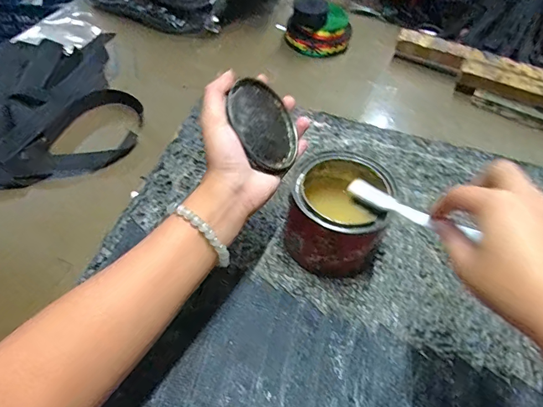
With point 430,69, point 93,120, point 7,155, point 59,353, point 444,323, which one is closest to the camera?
point 59,353

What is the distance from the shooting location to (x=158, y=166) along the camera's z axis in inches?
20.36

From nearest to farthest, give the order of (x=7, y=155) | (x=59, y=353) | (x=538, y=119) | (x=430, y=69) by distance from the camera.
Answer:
(x=59, y=353)
(x=7, y=155)
(x=538, y=119)
(x=430, y=69)

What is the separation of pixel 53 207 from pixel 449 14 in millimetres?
758

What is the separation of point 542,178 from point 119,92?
607mm

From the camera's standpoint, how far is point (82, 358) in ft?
0.857

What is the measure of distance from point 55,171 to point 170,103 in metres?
0.182

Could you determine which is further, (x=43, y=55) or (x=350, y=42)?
(x=350, y=42)

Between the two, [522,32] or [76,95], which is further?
[522,32]

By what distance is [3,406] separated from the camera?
9.15 inches

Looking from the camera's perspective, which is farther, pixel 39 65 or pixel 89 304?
pixel 39 65

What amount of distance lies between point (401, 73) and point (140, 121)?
439 millimetres

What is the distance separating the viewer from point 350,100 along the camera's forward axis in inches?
25.73

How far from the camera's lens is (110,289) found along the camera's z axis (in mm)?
284

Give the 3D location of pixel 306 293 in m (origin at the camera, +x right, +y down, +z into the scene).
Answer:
(0.036, 0.092, 0.419)

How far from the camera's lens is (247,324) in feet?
1.281

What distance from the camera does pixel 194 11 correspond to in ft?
2.308

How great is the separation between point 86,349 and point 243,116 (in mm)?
226

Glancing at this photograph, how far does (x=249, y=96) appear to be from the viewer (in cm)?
39.1

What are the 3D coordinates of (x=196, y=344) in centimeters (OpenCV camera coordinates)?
(-6.9, 12.8, 37.6)

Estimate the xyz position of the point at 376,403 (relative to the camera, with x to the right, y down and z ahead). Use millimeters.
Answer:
(91, 174, 358)

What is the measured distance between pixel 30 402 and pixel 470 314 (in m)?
0.387

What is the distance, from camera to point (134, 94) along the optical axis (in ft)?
2.000
